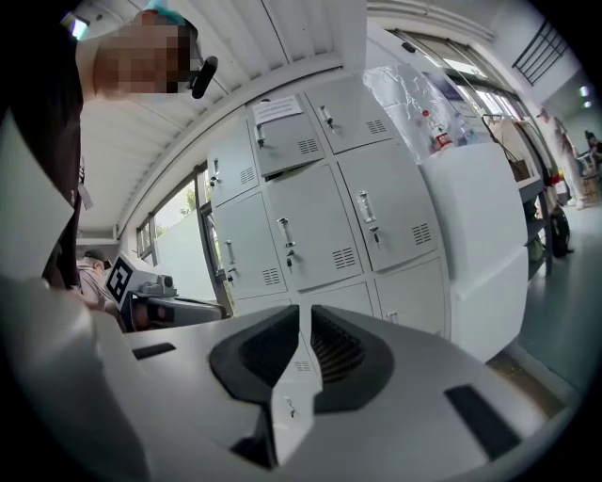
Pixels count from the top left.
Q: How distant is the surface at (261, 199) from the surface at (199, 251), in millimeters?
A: 1607 mm
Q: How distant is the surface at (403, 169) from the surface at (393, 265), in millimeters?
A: 347 mm
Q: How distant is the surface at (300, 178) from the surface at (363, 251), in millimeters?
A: 357 mm
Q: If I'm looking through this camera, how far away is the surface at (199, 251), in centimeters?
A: 160.9 cm
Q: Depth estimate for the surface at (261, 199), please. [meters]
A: 0.568 m
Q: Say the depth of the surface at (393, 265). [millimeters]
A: 431 mm
